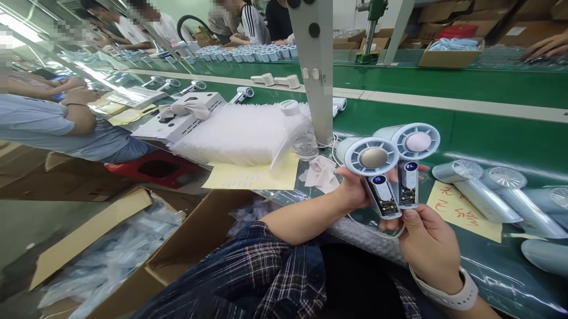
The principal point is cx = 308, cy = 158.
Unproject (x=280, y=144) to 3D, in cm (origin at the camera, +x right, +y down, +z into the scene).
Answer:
(-6.2, -4.1, 30.7)

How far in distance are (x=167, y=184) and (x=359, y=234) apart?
1979 millimetres

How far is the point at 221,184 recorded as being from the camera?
16.11 inches

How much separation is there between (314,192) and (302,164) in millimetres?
114

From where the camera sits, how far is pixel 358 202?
0.688ft

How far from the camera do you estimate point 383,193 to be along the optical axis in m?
0.173

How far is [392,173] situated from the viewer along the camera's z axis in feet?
0.577

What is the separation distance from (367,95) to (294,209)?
0.615 m

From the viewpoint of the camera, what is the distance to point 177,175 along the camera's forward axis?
145.4 cm

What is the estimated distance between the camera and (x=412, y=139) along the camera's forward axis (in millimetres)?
157

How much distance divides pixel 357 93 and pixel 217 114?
54.0cm

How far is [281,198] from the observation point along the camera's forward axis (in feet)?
1.152

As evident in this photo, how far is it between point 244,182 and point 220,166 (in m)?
0.126

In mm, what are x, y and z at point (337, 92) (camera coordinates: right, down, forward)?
(122, -371, 591)

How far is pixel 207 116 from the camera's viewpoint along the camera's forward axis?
0.414m

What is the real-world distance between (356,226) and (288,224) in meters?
0.144

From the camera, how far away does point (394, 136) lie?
0.159 metres

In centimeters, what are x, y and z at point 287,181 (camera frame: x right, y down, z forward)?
(-5.7, 8.5, 37.6)
